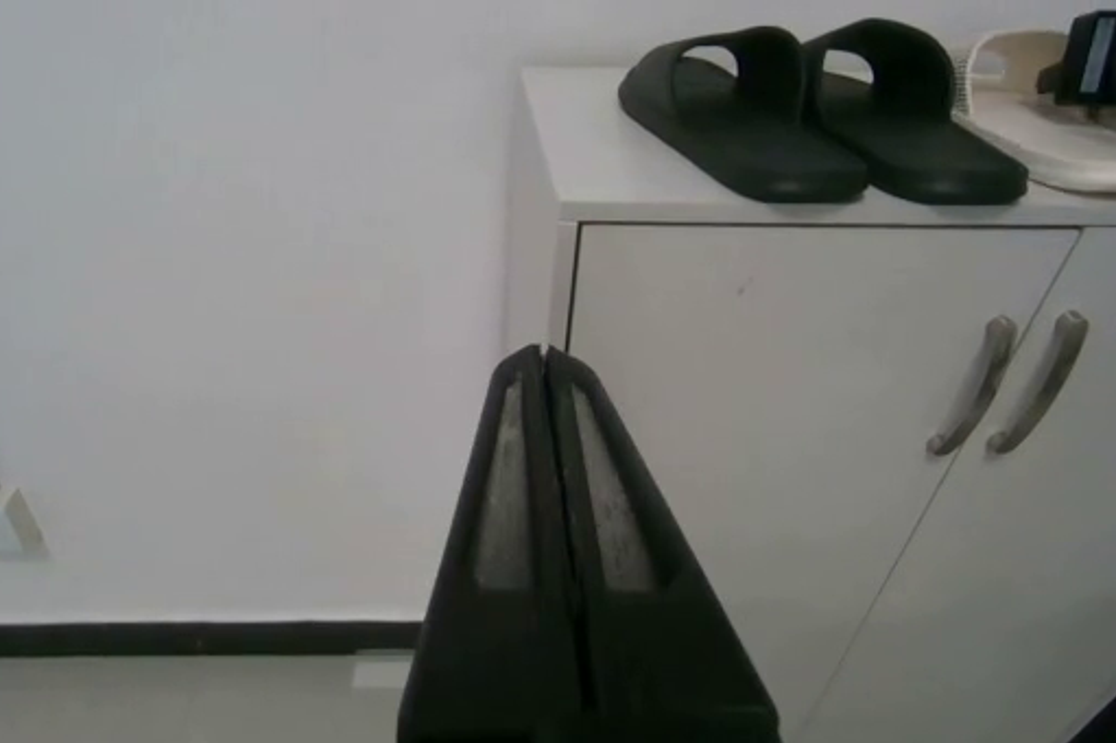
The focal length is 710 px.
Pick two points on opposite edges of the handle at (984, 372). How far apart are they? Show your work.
True span: about 8.4 cm
Endpoints: (942, 455), (1012, 319)
Span in pixels = sqrt((1012 - 942)^2 + (455 - 319)^2) = 153 px
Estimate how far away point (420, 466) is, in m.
0.746
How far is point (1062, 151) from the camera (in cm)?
33.3
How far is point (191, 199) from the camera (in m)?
0.576
